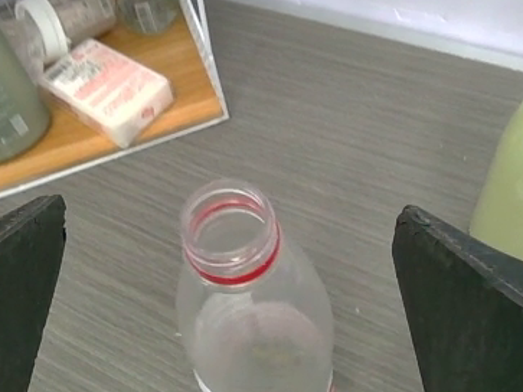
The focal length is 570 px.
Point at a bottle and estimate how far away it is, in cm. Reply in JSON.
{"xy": [254, 313], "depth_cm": 19.0}
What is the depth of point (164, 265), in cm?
42.0
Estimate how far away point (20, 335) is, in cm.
12.2
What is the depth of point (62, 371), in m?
0.380
